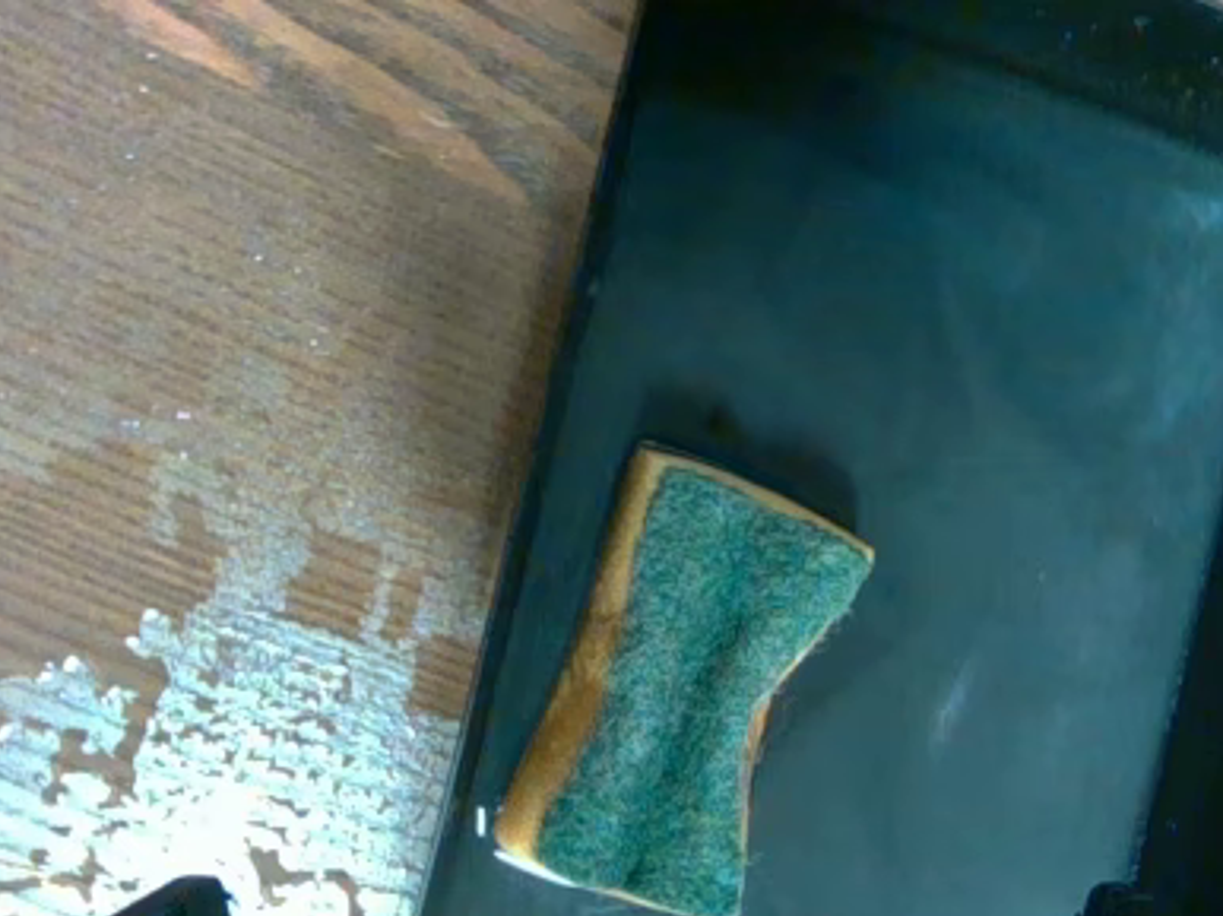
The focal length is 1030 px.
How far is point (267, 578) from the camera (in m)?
0.222
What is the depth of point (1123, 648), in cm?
26.1
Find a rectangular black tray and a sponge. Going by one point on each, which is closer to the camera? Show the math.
Rectangular black tray: at (1015, 242), depth ≈ 24.8 cm
Sponge: at (733, 572), depth ≈ 21.1 cm
Depths: 21.1 < 24.8
Closer: sponge
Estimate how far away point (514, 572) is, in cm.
22.9
